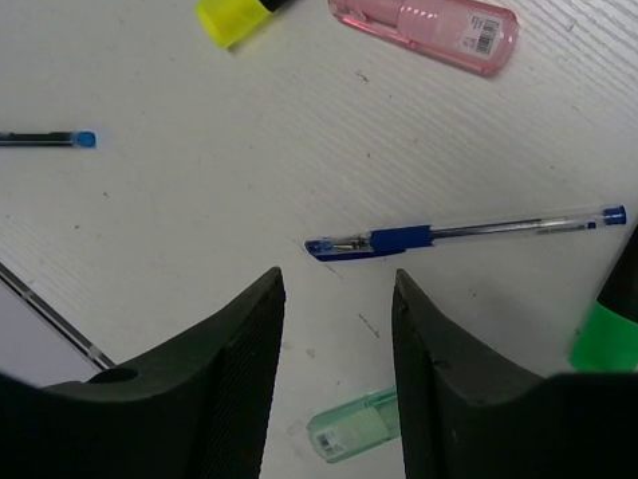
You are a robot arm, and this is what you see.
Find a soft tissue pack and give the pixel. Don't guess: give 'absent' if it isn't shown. absent
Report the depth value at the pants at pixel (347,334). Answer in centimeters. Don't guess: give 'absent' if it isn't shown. absent
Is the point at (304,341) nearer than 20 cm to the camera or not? no
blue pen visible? yes
